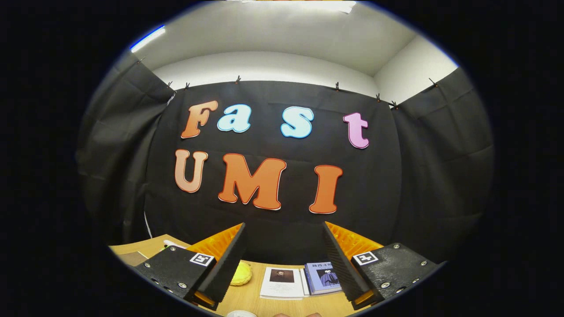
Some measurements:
Is the surface at (199,112) nearer to the point the photo was taken from than the surface at (209,204)?
no
distance from camera to the surface at (168,157)? Reply in plain English.
Estimated at 0.823 meters.
How far are the surface at (209,204) and the surface at (168,157) from each other? Reply in plain English.
Approximately 0.549 meters.
Distance from the surface at (282,145) to the surface at (299,152)? Reply in plain English.
Estimated: 0.112 meters.
